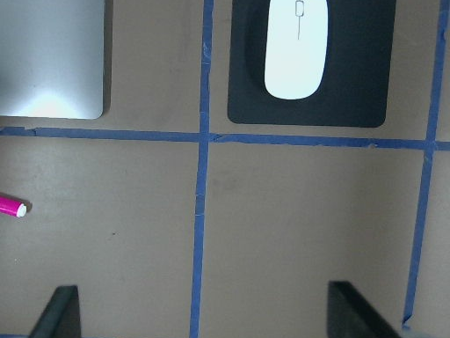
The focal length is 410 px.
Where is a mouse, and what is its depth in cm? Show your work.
Location: (298, 9)
Endpoints: (266, 38), (326, 43)
Span in pixels = √((326 − 266)² + (43 − 38)²) = 60 px
True span ≈ 5.8 cm
Depth = focal length × true span ÷ span in pixels = 410 × 5.8 ÷ 60 = 39.6 cm
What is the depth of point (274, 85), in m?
0.407
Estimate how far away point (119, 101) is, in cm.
42.7
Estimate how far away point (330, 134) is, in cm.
42.9
